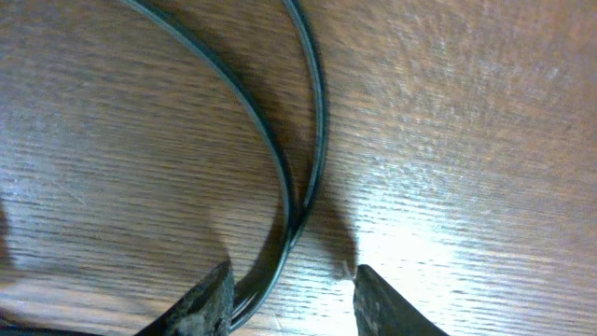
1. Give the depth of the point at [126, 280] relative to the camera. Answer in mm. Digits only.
94
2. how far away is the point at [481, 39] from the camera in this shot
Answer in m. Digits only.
0.084
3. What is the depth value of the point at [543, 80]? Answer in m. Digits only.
0.089
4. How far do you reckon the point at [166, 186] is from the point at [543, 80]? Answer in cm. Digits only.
11.5
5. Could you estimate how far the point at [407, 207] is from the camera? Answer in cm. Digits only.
9.7
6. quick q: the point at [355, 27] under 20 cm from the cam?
yes
